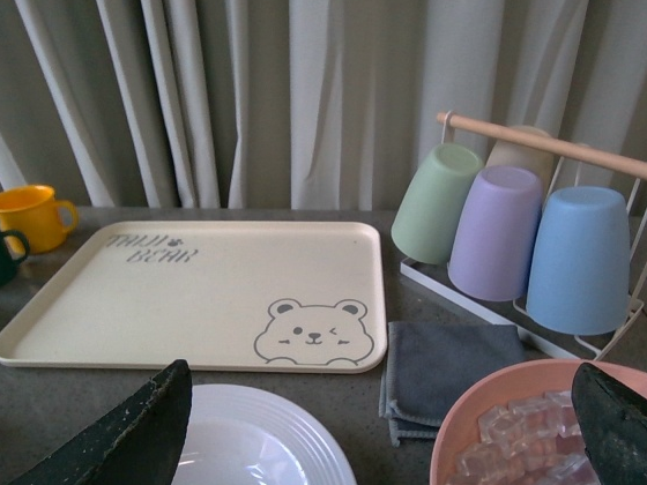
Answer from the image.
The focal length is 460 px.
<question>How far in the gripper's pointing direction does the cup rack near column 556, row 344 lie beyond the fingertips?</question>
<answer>Around 26.1 centimeters</answer>
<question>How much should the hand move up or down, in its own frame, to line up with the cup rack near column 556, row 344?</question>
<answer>Down: 20.3 centimeters</answer>
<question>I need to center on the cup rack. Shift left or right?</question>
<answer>Right</answer>
